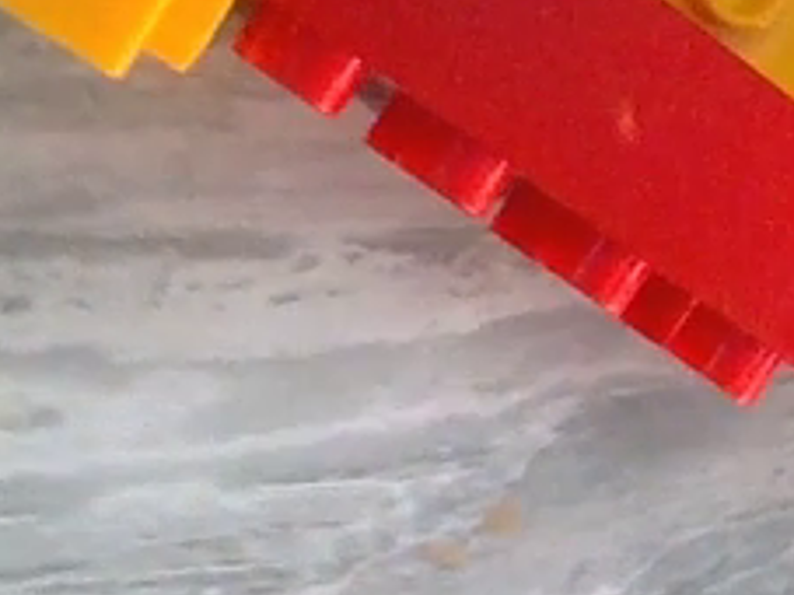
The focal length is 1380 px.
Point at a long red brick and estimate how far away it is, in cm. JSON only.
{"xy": [589, 96], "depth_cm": 11.6}
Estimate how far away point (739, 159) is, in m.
0.118
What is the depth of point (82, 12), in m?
0.108
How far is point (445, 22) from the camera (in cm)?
11.3
